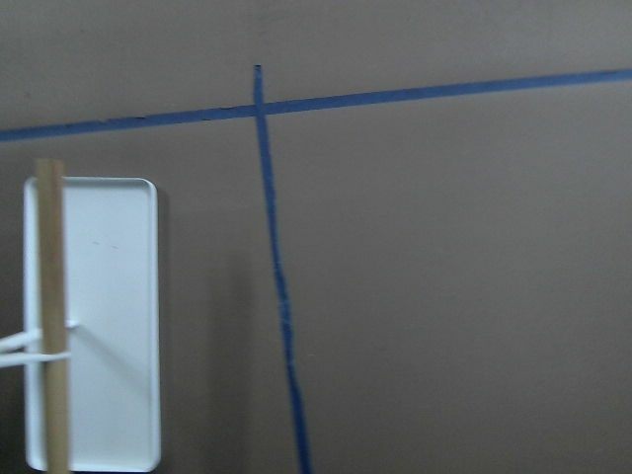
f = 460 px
**The spot at pixel [546, 201] is how far from the camera?**
The distance between the lens and the spot at pixel [546, 201] is 389 mm.

**Distance of the spot at pixel [398, 162] relative to the spot at pixel [436, 42]?**
From the spot at pixel [436, 42] to the spot at pixel [398, 162] it is 107 mm.

**Distance of the spot at pixel [436, 42] from the lens?**
The depth of the spot at pixel [436, 42] is 391 mm.

**How far into the scene is the spot at pixel [398, 162], counting from the camera?**
The z-distance from the camera to the spot at pixel [398, 162] is 390 mm.

**So how far away from us is the spot at pixel [288, 369] in this picture?**
The spot at pixel [288, 369] is at a depth of 388 mm.

**Can you estimate how far the spot at pixel [546, 201] is from the spot at pixel [154, 255]?**
The 3D distance between the spot at pixel [154, 255] and the spot at pixel [546, 201] comes to 335 mm.

**depth from camera for the spot at pixel [336, 322]**
Seen from the camera, the spot at pixel [336, 322] lies at a depth of 388 mm.

**What's the depth of the spot at pixel [331, 425] in this frame?**
In camera coordinates, the spot at pixel [331, 425] has a depth of 387 mm.

